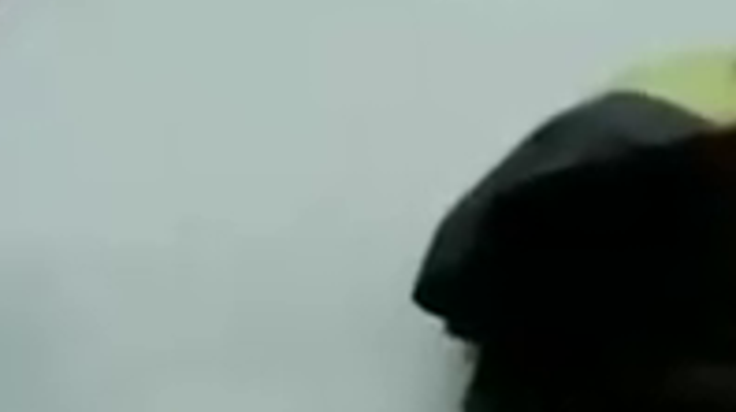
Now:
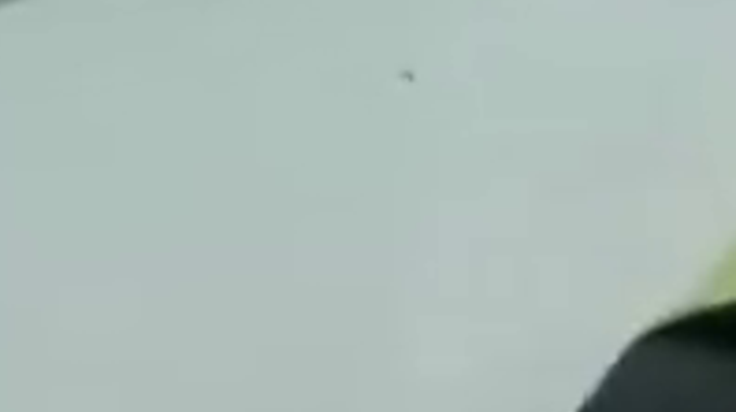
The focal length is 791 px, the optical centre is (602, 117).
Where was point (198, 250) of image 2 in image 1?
[273, 75]
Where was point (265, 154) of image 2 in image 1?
[339, 22]
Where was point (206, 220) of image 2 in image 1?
[283, 59]
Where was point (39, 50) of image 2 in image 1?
out of view
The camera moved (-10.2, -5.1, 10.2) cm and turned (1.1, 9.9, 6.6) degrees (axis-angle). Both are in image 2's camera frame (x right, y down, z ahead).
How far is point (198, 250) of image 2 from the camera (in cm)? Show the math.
Same point in image 1: (273, 75)
Lens distortion: too large to triangulate
Depth ~ 33.1 cm
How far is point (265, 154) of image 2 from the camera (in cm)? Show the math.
Same point in image 1: (339, 22)
Lens distortion: too large to triangulate
Depth ~ 40.5 cm
